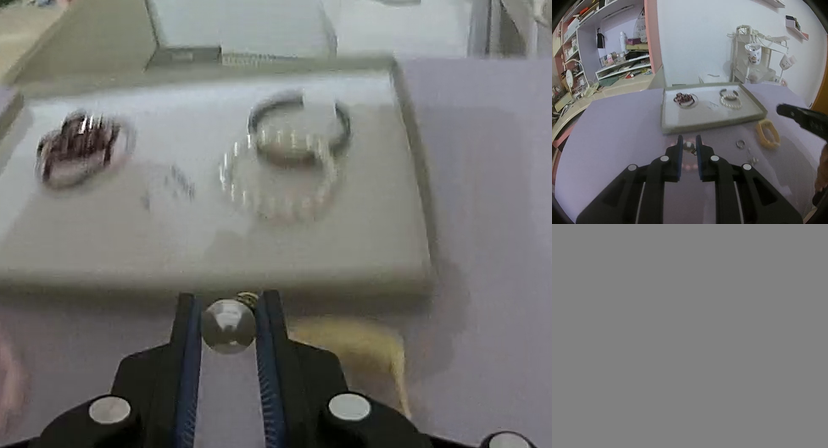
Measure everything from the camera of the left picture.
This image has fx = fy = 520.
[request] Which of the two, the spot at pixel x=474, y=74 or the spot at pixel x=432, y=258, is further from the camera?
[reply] The spot at pixel x=474, y=74.
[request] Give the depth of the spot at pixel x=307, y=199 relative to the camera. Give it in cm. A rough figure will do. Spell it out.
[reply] Thirty centimetres.
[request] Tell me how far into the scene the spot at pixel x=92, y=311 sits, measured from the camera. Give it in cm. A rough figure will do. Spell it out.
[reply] Twenty-six centimetres.
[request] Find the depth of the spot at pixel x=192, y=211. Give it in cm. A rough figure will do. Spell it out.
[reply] Thirty centimetres.
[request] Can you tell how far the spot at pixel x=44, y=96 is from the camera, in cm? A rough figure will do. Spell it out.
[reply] Thirty-nine centimetres.
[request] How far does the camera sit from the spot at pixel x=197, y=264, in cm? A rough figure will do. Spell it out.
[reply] Twenty-seven centimetres.
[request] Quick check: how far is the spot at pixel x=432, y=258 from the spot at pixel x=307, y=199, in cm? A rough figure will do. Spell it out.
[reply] Nine centimetres.
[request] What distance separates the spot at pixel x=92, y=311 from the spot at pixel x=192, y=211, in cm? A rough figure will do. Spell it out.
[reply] Eight centimetres.
